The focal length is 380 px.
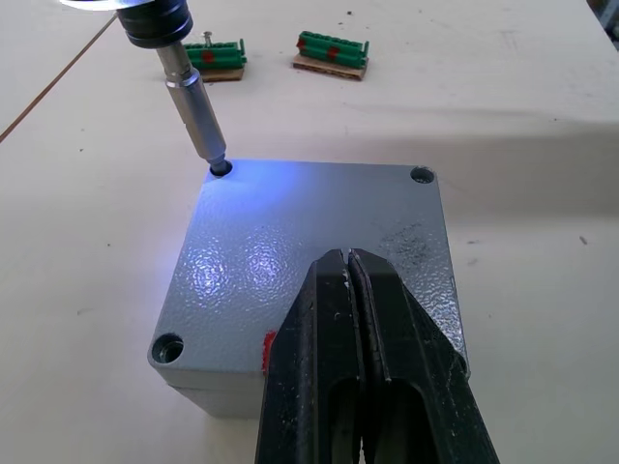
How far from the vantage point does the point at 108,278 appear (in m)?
0.16

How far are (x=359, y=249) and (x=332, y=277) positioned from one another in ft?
0.07

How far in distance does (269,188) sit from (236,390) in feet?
0.20

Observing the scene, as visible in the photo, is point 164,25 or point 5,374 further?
point 5,374

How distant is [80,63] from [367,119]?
0.20 meters

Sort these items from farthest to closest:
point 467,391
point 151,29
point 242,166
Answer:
point 242,166 → point 151,29 → point 467,391

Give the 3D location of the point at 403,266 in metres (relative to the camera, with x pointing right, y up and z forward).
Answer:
(0.026, -0.009, 0.105)

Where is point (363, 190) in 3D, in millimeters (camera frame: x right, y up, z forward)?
(17, 13, 122)

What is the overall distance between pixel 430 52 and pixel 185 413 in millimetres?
272

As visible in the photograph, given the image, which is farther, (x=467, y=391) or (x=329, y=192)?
(x=329, y=192)

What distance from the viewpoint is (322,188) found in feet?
0.41

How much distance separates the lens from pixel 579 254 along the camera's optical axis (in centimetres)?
17.1

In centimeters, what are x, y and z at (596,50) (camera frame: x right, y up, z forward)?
(21.0, 13.4, 27.5)

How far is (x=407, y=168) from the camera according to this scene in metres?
0.13

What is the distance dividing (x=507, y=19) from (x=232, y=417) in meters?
0.35

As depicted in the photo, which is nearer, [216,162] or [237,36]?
[216,162]

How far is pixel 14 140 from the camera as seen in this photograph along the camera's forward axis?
0.22 metres

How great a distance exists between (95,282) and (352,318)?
0.448ft

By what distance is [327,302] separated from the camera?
0.07m

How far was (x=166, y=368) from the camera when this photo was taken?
9.2cm

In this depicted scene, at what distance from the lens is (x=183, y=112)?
0.11m

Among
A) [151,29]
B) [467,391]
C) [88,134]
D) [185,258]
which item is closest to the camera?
[467,391]

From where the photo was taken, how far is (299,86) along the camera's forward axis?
247mm
